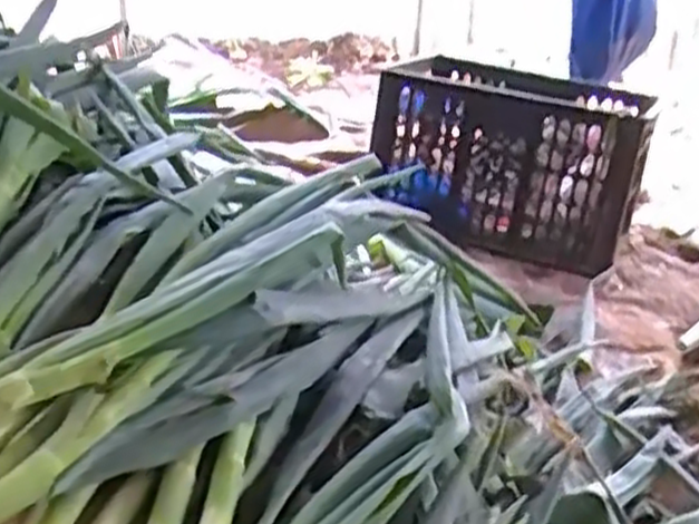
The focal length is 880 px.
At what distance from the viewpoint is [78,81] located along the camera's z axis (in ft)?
3.184

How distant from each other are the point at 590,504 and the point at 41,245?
21.50 inches

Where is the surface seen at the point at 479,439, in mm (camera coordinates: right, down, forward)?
(107, 146, 732)

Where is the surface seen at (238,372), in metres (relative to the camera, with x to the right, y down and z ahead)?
(-0.089, 0.089, 0.702)

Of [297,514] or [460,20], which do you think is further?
[460,20]

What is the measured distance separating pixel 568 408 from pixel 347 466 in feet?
1.468

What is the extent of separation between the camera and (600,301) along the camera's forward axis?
4.711 ft

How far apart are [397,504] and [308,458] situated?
0.081 metres

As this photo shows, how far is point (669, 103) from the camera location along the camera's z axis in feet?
8.883

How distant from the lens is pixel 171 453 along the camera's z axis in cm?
64.2

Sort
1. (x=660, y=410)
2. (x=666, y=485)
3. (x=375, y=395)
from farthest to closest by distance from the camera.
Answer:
(x=660, y=410), (x=666, y=485), (x=375, y=395)

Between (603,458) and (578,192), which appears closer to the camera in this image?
(603,458)

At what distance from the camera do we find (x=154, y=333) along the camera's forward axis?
64.3 cm

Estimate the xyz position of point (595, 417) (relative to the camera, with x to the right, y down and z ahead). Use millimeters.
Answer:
(288, 182, 1047)

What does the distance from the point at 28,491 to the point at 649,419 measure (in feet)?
2.557

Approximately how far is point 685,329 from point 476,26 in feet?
4.114

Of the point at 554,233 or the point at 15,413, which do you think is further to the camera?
the point at 554,233

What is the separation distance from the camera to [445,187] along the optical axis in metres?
1.603

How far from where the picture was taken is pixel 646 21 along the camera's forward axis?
6.284ft

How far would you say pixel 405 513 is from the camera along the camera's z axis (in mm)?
667

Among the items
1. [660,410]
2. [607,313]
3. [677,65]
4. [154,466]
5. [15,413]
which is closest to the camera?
[15,413]

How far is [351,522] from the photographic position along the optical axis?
631 mm

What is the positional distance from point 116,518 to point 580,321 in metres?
0.888
